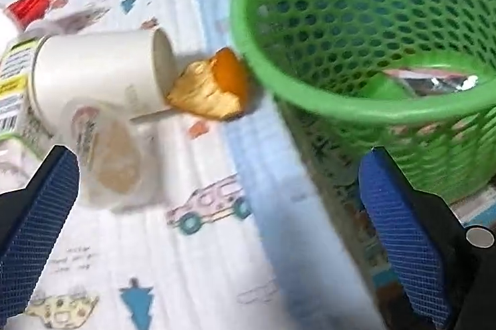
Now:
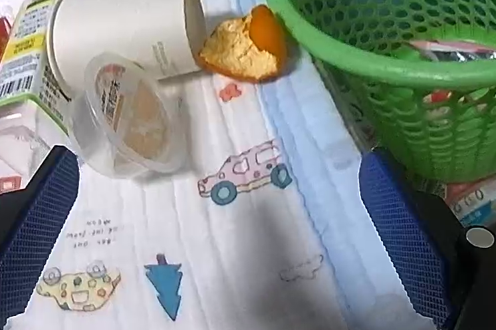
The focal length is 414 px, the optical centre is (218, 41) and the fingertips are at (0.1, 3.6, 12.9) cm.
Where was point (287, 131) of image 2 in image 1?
[249, 167]
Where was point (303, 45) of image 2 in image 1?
[266, 85]
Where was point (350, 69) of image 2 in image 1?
[310, 109]
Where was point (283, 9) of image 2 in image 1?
[248, 50]
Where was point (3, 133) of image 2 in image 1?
out of view
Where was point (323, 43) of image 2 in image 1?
[285, 83]
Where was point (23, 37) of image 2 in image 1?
[8, 77]
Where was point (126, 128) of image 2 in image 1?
[101, 165]
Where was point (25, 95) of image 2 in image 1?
[10, 134]
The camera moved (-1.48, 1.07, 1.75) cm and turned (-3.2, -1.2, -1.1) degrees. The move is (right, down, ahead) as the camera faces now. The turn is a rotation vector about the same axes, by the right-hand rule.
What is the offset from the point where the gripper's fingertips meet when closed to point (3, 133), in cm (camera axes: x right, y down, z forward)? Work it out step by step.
Match in image 1: out of view, so can't triangulate
Depth by eye ~ 19.7 cm
Right of the camera ~ -11.6 cm
Down from the camera ~ 4.9 cm
Offset = (right, down, depth) - fingertips = (-11.6, 4.9, 19.7) - (0.1, 3.6, 12.9) = (-11.7, 1.3, 6.8) cm
Would closing now pinch that exact spot? no
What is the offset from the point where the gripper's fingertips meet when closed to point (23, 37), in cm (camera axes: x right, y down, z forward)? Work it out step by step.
Match in image 1: (8, 77)
Lens distortion: too large to triangulate
Depth by eye ~ 24.8 cm
Right of the camera ~ -12.7 cm
Down from the camera ~ -0.3 cm
Offset = (right, down, depth) - fingertips = (-12.7, -0.3, 24.8) - (0.1, 3.6, 12.9) = (-12.8, -3.9, 11.9) cm
Would closing now pinch that exact spot? no
